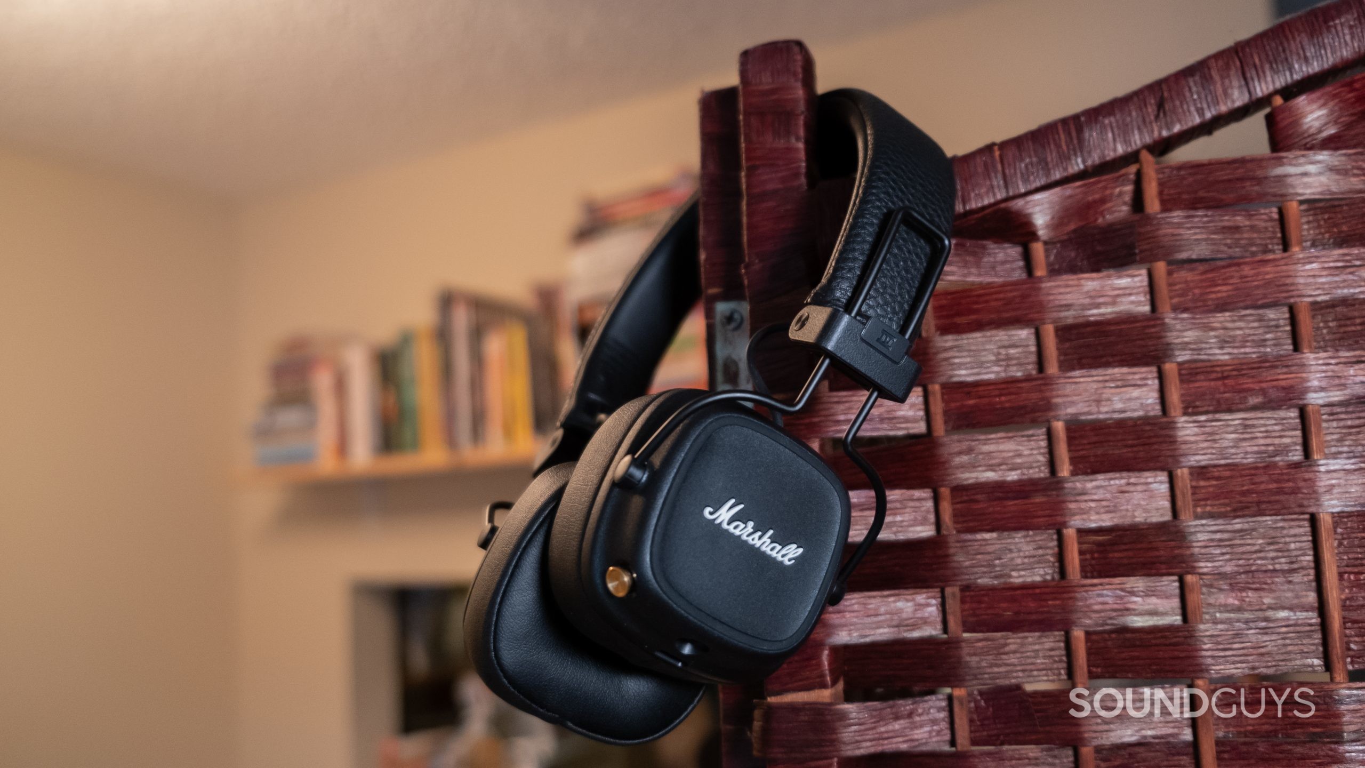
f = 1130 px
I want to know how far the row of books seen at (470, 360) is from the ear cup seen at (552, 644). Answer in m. My estimate is 1.214 m.
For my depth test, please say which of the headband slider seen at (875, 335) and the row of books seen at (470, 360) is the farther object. That would be the row of books.
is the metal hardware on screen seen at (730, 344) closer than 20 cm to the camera No
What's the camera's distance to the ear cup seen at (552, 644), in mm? The ear cup seen at (552, 644) sits about 324 mm away.
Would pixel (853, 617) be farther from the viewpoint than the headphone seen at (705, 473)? Yes
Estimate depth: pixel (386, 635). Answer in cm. I'd estimate 183.3 cm.
